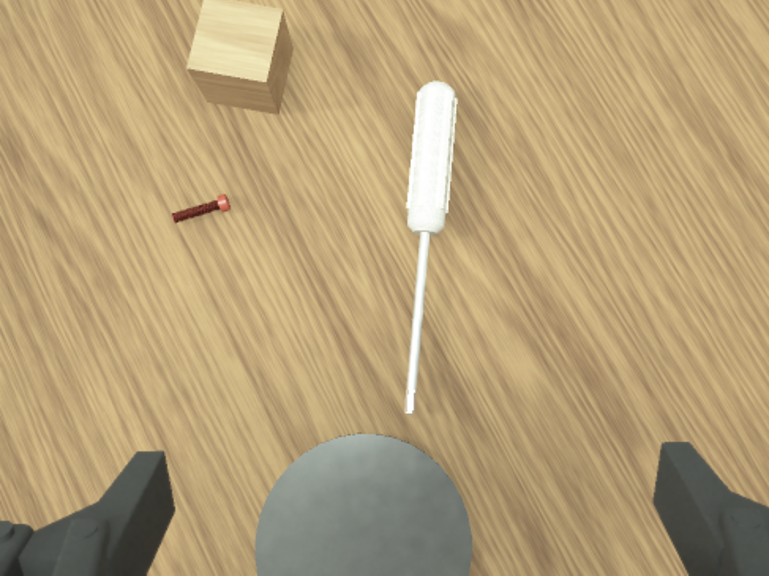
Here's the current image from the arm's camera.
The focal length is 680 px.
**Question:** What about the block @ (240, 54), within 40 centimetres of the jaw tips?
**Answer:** yes

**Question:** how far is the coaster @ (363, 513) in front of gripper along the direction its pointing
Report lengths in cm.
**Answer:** 10.5 centimetres

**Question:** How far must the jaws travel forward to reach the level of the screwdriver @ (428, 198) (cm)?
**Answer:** 16.6 centimetres

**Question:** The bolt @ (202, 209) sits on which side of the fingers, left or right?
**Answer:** left

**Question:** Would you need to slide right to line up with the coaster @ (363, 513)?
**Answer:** no

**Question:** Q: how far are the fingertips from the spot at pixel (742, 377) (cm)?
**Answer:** 21.5 centimetres

